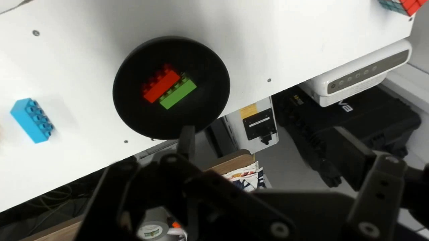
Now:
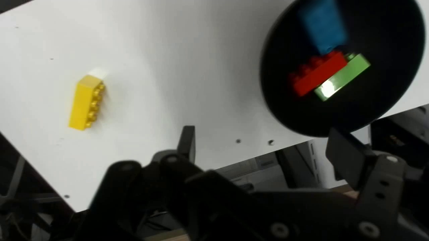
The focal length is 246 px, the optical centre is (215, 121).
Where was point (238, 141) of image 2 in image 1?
[125, 141]
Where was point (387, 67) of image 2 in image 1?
[214, 87]
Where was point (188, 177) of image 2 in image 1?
on the gripper
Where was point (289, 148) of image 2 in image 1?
hidden
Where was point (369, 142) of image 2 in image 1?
[271, 107]
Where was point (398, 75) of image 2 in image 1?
[220, 93]
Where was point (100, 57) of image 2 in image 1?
out of view
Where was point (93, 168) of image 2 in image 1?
[1, 179]
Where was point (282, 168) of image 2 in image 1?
[207, 134]
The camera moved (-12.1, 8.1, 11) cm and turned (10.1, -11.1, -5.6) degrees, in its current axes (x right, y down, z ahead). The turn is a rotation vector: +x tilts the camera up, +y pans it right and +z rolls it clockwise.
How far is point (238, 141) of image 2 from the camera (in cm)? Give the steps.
In image 1: (125, 141)
Lens distortion: small
With the camera's turn undone = (125, 141) rotated by (-10.1, 11.1, 5.6) degrees = (171, 177)
Disparity in x = 171 − 238 = -67 px
Pixels from centre = 171 − 215 = -44 px
Depth = (focal length × move right − pixels from centre × move ahead) ÷ disparity = (246 × (-12.1) − (-44) × 11) ÷ (-67) = (-2976.6 − (-484)) ÷ (-67) = -2492.6 ÷ (-67) = 37.2 cm
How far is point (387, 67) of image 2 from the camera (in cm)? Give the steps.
In image 1: (214, 87)
Lens distortion: small
With the camera's turn undone = (214, 87) rotated by (-10.1, 11.1, 5.6) degrees = (263, 133)
Disparity in x = 263 − 387 = -124 px
Pixels from centre = 263 − 215 = 48 px
Depth = (focal length × move right − pixels from centre × move ahead) ÷ disparity = (246 × (-12.1) − 48 × 11) ÷ (-124) = (-2976.6 − 528) ÷ (-124) = -3504.6 ÷ (-124) = 28.3 cm
